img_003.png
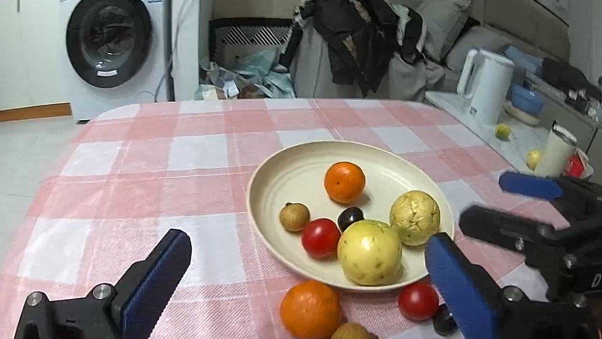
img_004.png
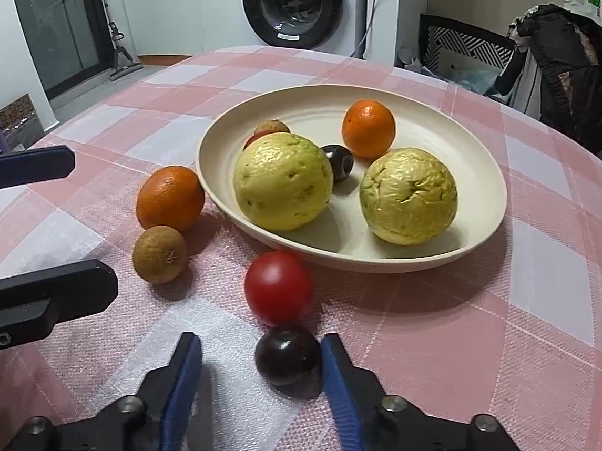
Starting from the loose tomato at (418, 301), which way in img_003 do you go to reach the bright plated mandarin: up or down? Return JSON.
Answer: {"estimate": "up"}
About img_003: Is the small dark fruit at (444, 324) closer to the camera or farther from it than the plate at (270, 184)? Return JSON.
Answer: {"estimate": "closer"}
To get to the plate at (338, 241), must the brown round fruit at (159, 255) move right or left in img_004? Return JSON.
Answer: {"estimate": "right"}
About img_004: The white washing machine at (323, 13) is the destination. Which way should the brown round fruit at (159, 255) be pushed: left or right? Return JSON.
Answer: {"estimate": "right"}
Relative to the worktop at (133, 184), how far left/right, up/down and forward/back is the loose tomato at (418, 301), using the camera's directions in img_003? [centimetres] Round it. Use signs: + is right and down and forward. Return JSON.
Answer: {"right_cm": 27, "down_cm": 7, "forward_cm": -10}
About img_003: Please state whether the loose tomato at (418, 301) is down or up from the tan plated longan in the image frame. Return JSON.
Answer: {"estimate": "down"}
